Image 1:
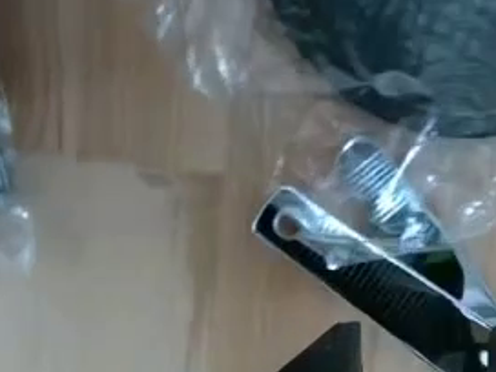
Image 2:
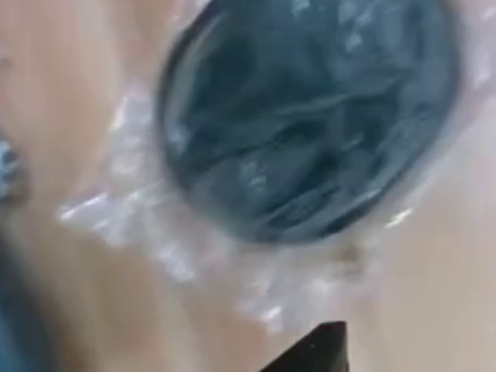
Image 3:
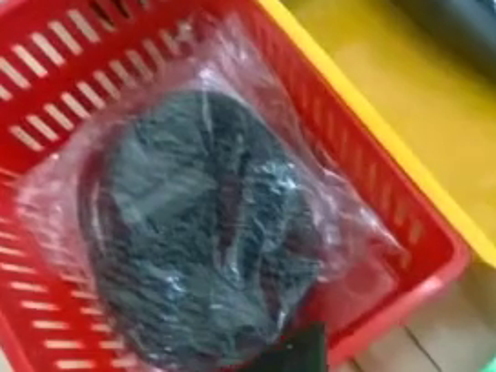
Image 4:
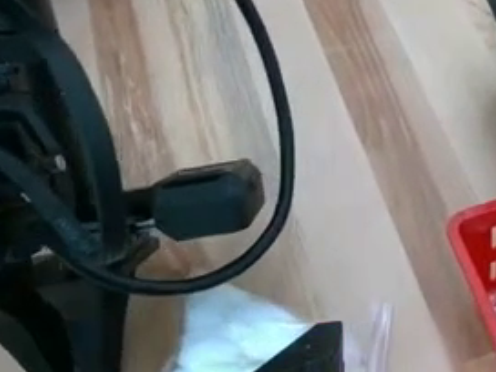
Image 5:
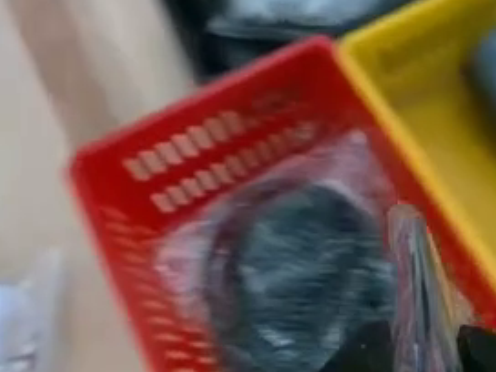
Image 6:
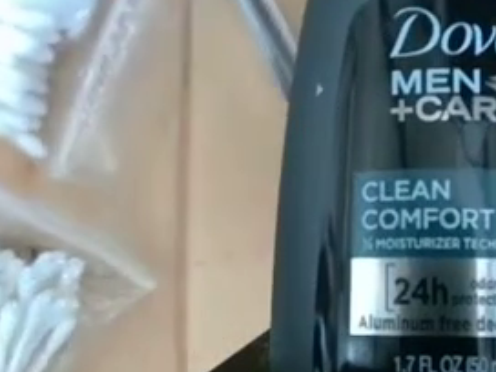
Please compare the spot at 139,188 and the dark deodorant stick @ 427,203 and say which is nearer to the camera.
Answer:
dark deodorant stick @ 427,203
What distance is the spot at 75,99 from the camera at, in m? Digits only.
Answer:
0.18
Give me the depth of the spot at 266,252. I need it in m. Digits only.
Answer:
0.17
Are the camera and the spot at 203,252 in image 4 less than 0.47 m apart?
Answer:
yes
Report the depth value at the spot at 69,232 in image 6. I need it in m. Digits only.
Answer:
0.18
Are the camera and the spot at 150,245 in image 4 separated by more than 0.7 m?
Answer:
no
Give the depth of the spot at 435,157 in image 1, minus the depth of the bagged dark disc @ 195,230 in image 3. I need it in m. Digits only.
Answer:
-0.08
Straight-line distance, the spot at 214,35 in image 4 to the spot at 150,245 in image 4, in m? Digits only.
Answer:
0.16
